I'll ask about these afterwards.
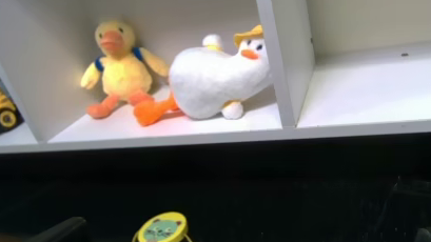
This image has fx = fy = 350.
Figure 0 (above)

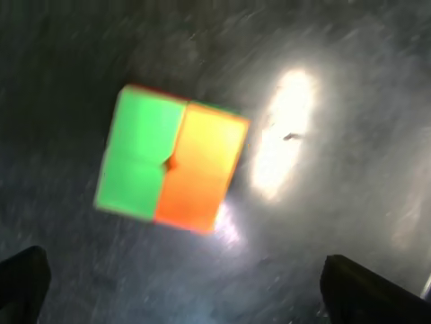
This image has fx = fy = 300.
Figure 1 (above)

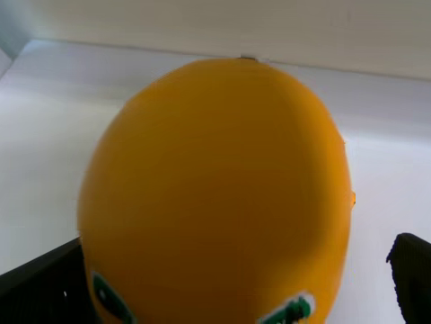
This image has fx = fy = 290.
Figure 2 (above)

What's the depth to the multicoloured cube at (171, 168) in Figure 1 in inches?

5.1

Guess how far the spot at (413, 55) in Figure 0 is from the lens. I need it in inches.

15.4

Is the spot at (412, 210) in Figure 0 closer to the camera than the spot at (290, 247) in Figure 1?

No

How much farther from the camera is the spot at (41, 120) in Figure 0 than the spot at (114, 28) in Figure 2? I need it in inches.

8.0

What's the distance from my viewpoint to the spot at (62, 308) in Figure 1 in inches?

7.2

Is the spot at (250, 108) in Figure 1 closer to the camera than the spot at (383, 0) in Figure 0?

Yes

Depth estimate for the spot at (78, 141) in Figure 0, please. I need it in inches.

16.5

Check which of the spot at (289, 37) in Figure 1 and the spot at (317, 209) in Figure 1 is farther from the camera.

spot at (317, 209) in Figure 1

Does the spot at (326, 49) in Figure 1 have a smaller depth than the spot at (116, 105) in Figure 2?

Yes

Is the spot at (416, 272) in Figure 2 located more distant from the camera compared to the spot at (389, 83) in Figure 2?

No

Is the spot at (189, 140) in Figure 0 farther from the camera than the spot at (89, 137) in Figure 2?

Yes

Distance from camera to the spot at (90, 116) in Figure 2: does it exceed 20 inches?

No

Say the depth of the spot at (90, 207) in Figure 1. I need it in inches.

6.6

